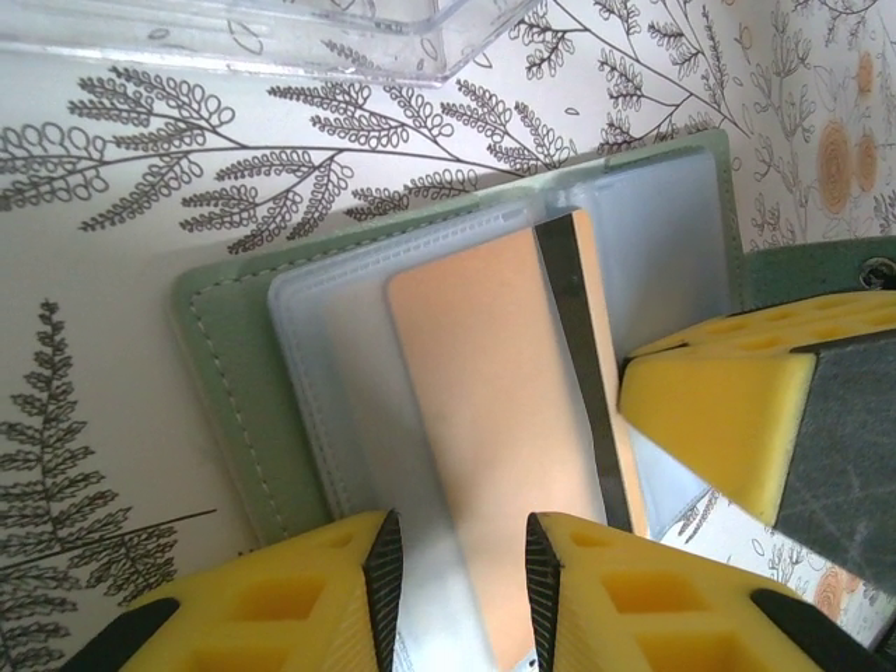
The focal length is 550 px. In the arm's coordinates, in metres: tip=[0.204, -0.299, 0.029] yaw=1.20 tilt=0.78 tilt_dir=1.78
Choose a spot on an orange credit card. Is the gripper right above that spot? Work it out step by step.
Orange credit card: at (483, 406)
Going straight down, the gripper lands at: (431, 520)
Offset right in the picture ≈ 0.013 m
Offset up in the picture ≈ 0.020 m
Picture right, in the arm's axes = (cos(yaw), sin(yaw)) = (cos(1.20), sin(1.20)) = (0.362, 0.932)
Picture up, in the arm's axes = (-sin(yaw), cos(yaw)) = (-0.932, 0.362)
Move = offset right × picture right + offset up × picture up = 0.013 × (0.362, 0.932) + 0.020 × (-0.932, 0.362) = (-0.014, 0.019) m
Target = tip + move = (0.204, -0.299) + (-0.014, 0.019) = (0.190, -0.280) m
Length of the move = √((-0.014)² + 0.019²) = 0.024 m
Lined up (within 0.02 m)? 0.024 ≥ 0.02, so no
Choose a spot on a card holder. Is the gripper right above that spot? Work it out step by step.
Card holder: at (224, 378)
Going straight down, the gripper lands at: (431, 520)
Offset right in the picture ≈ -0.034 m
Offset up in the picture ≈ 0.029 m
Picture right, in the arm's axes = (cos(yaw), sin(yaw)) = (cos(1.20), sin(1.20)) = (0.362, 0.932)
Picture up, in the arm's axes = (-sin(yaw), cos(yaw)) = (-0.932, 0.362)
Move = offset right × picture right + offset up × picture up = -0.034 × (0.362, 0.932) + 0.029 × (-0.932, 0.362) = (-0.039, -0.021) m
Target = tip + move = (0.204, -0.299) + (-0.039, -0.021) = (0.165, -0.320) m
Length of the move = √((-0.039)² + (-0.021)²) = 0.044 m
Lined up (within 0.02 m)? 0.044 ≥ 0.02, so no
